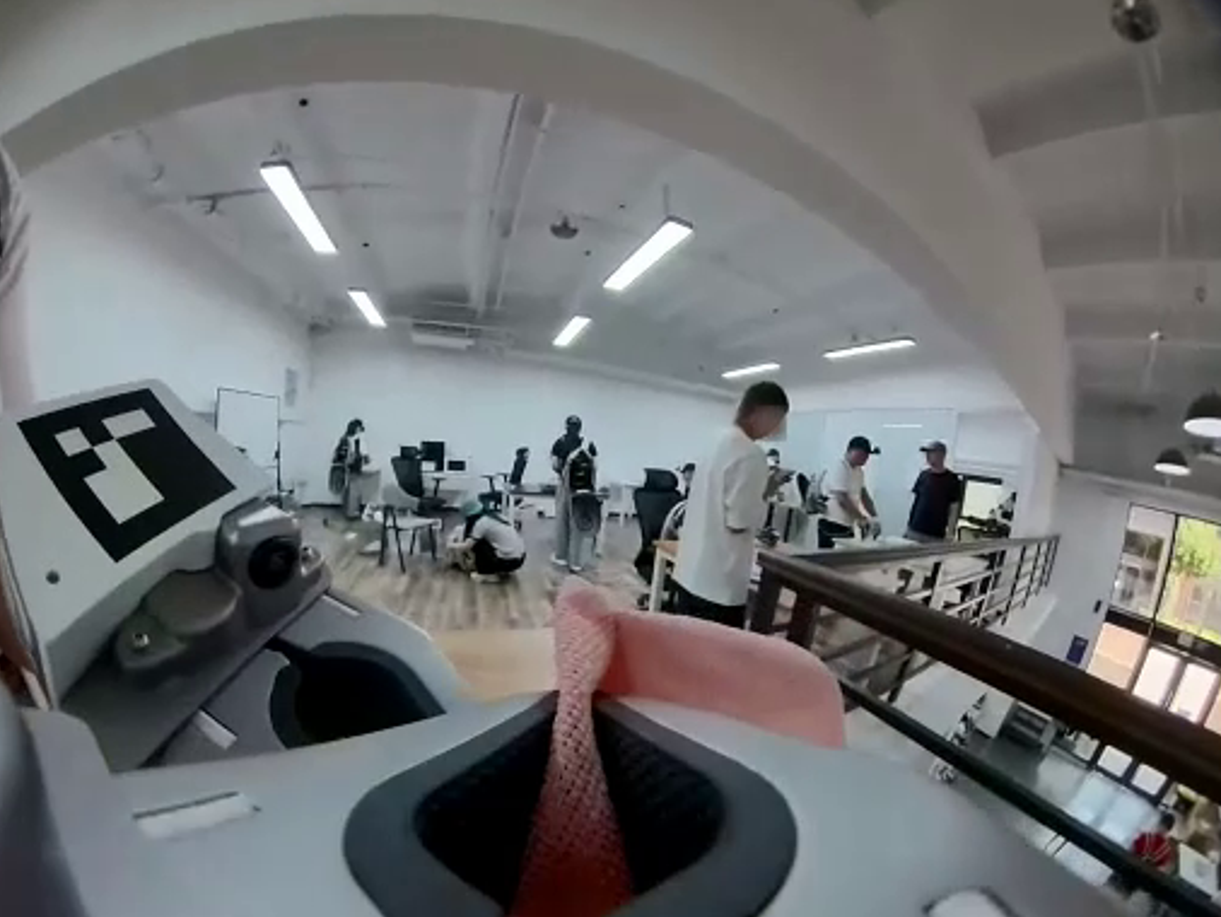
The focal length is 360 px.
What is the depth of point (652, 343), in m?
6.10
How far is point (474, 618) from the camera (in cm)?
282.4
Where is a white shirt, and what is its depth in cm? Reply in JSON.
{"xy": [722, 510], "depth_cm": 134.3}
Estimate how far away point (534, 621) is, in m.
2.89
